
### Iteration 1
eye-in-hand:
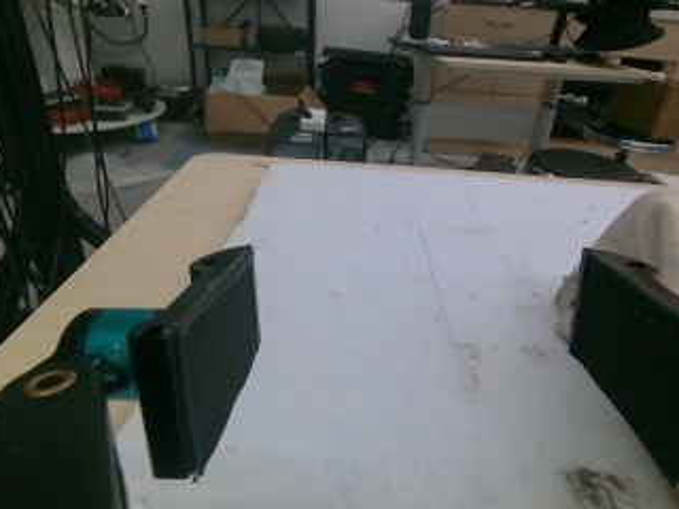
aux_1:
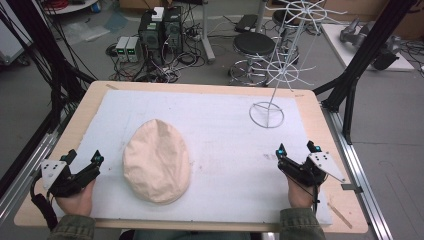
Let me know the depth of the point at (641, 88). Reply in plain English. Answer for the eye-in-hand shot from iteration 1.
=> The camera sees the point at (641, 88) at a depth of 152.0 centimeters.

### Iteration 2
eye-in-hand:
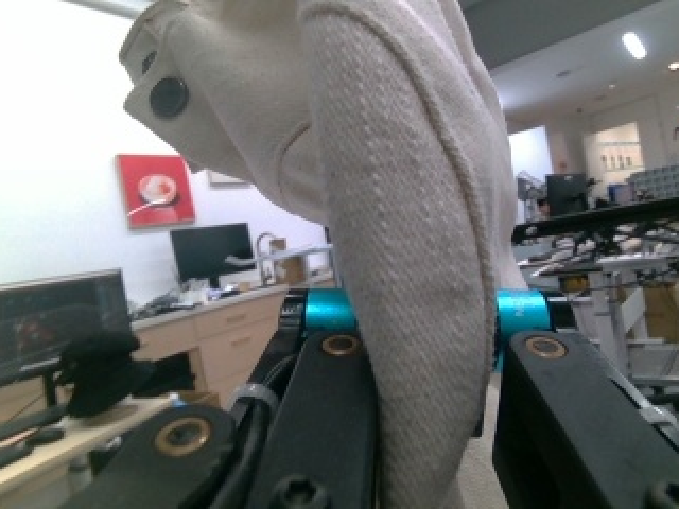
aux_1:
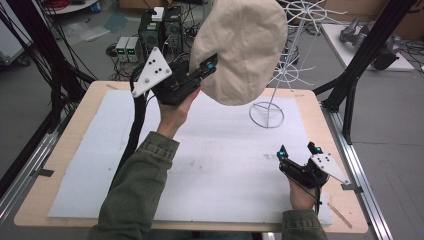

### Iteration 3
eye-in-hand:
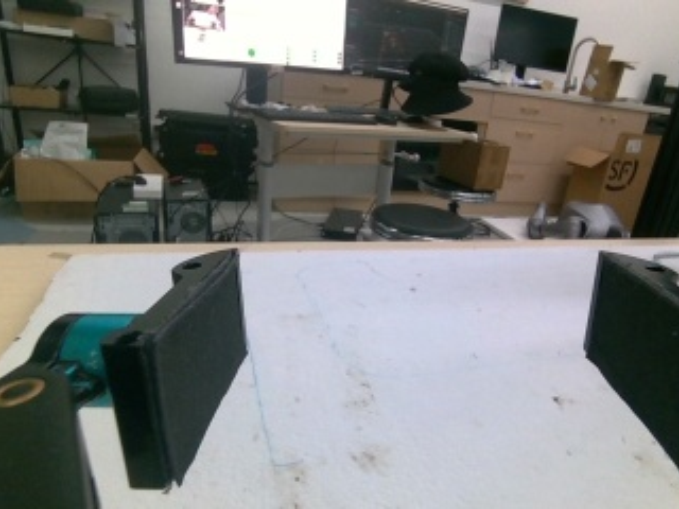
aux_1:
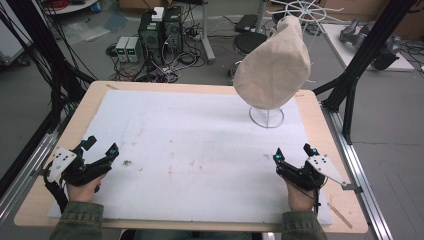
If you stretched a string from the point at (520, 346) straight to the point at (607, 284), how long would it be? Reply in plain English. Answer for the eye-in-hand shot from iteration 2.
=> The real-world distance between the point at (520, 346) and the point at (607, 284) is approximately 216.9 centimeters.
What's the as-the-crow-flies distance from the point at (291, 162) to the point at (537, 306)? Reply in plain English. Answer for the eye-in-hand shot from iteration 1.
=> The actual distance between the point at (291, 162) and the point at (537, 306) is close to 30.6 centimeters.
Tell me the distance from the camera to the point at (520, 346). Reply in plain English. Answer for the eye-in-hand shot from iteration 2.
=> The range from the camera to the point at (520, 346) is 7.3 centimeters.
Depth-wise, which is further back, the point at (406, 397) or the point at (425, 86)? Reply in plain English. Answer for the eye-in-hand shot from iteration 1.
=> Out of the point at (406, 397) and the point at (425, 86), the one further from the camera is the point at (425, 86).
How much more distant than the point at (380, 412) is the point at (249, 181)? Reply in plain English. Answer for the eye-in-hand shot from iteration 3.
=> How much farther the point at (249, 181) is than the point at (380, 412) from the camera: 256.5 centimeters.
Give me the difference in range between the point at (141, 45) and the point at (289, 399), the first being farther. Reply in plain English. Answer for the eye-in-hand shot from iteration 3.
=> Measured from the camera, the point at (141, 45) sits behind the point at (289, 399) by 234.5 centimeters.
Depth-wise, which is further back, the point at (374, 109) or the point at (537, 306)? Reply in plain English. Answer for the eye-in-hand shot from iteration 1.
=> Seen from the camera, of the point at (374, 109) and the point at (537, 306) the further one is the point at (374, 109).
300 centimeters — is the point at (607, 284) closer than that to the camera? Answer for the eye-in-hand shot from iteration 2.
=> Yes.
